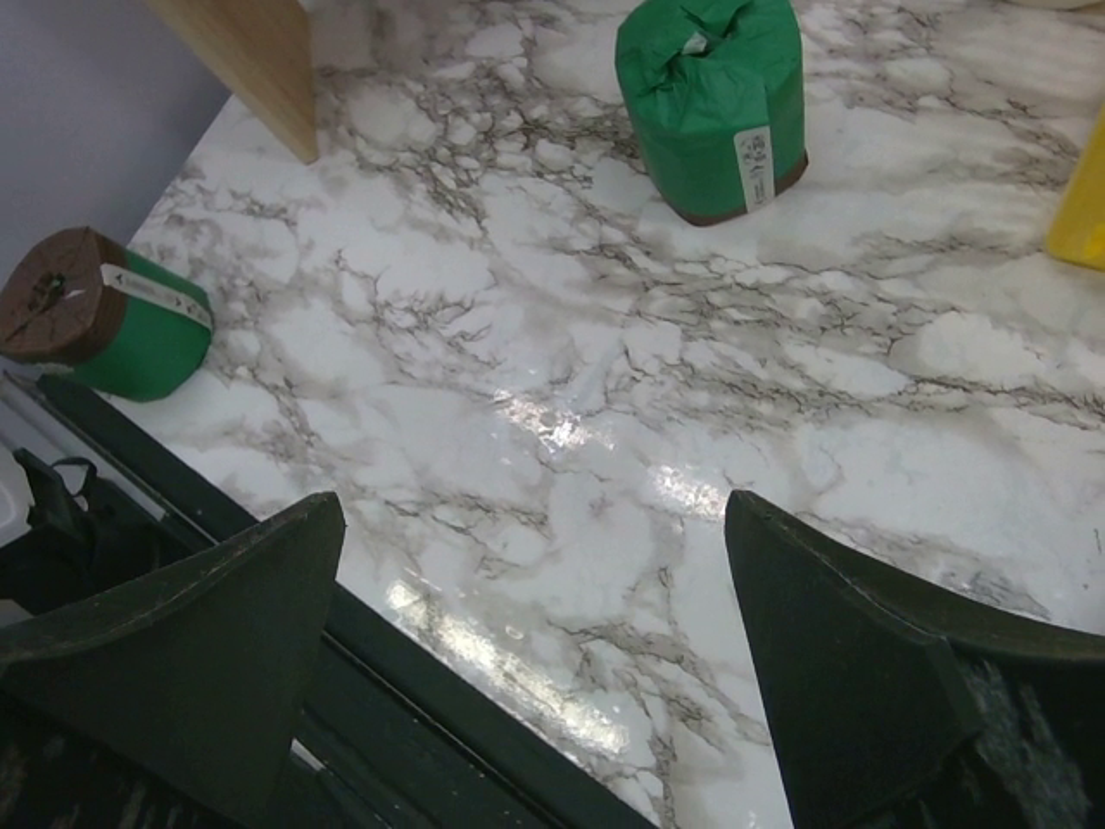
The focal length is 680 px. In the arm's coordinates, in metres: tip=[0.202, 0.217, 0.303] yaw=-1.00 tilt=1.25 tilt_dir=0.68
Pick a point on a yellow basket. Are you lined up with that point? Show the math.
Yellow basket: at (1076, 237)
Where the gripper would land if it went straight down: (694, 610)
Offset right in the image ≈ 0.231 m
Offset up in the image ≈ 0.189 m
Image right, in the arm's axes = (cos(yaw), sin(yaw)) = (cos(-1.00), sin(-1.00)) = (0.540, -0.841)
Image up, in the arm's axes = (-sin(yaw), cos(yaw)) = (0.841, 0.540)
Move = offset right × image right + offset up × image up = 0.231 × (0.540, -0.841) + 0.189 × (0.841, 0.540) = (0.284, -0.092) m
Goal = tip + move = (0.202, 0.217) + (0.284, -0.092) = (0.486, 0.125) m
Length of the move = √(0.284² + (-0.092)²) = 0.299 m
Lined up (within 0.02 m)? 0.299 ≥ 0.02, so no
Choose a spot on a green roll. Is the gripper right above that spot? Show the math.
Green roll: at (708, 68)
Where the gripper would land if it went straight down: (694, 610)
Offset right in the image ≈ 0.046 m
Offset up in the image ≈ 0.276 m
Image right, in the arm's axes = (cos(yaw), sin(yaw)) = (cos(-1.00), sin(-1.00)) = (0.540, -0.841)
Image up, in the arm's axes = (-sin(yaw), cos(yaw)) = (0.841, 0.540)
Move = offset right × image right + offset up × image up = 0.046 × (0.540, -0.841) + 0.276 × (0.841, 0.540) = (0.257, 0.110) m
Goal = tip + move = (0.202, 0.217) + (0.257, 0.110) = (0.459, 0.327) m
Length of the move = √(0.257² + 0.110²) = 0.280 m
Lined up (within 0.02 m)? 0.280 ≥ 0.02, so no
